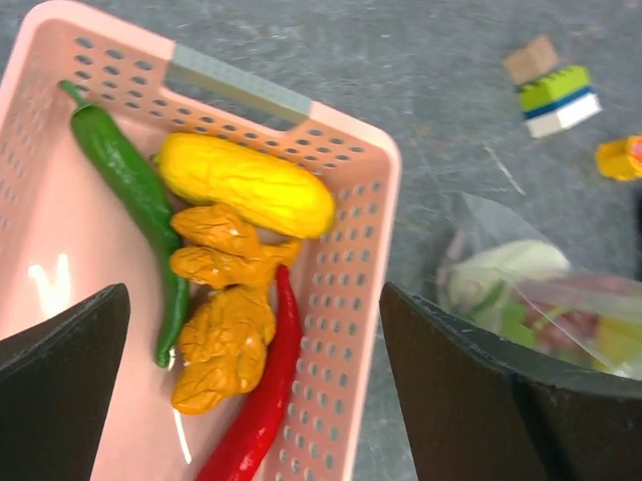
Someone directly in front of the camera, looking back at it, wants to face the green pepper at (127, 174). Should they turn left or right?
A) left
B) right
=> B
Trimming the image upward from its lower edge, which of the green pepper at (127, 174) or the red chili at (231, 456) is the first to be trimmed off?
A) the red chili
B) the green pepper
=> A
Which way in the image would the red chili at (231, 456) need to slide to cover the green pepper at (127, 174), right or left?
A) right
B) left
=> B
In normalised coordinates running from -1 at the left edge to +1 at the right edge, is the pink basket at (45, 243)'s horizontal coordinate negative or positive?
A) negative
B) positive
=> A
